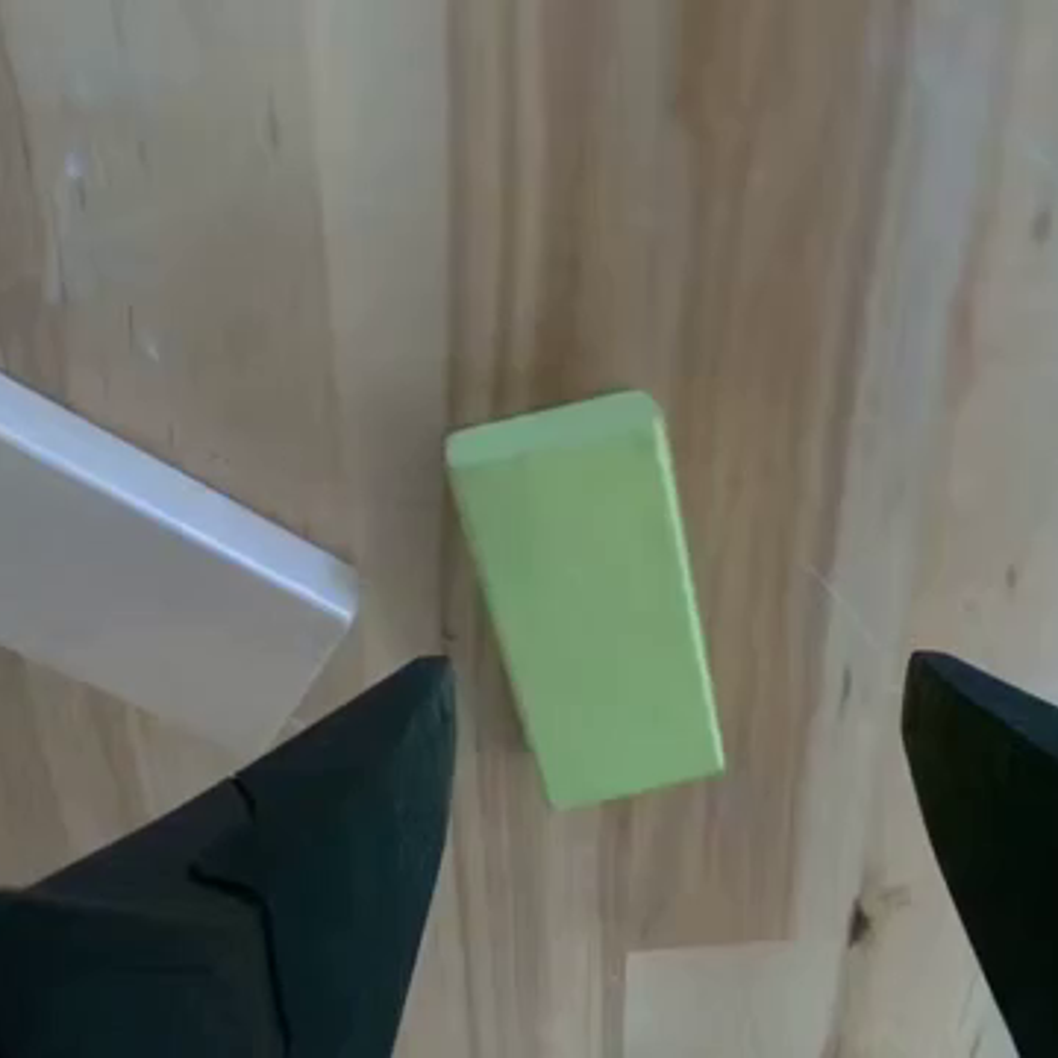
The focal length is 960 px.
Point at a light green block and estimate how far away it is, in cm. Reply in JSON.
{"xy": [589, 639], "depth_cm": 13.8}
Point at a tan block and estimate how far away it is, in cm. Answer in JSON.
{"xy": [98, 592], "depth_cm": 13.5}
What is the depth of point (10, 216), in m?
0.121
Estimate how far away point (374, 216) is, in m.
0.127
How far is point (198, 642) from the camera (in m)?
0.140
